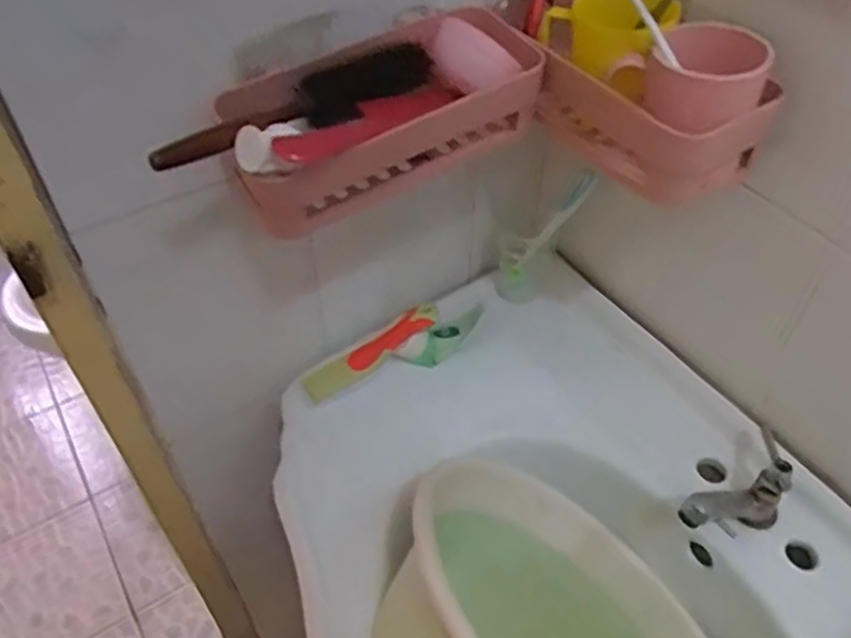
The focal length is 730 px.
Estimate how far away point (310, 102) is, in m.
0.524
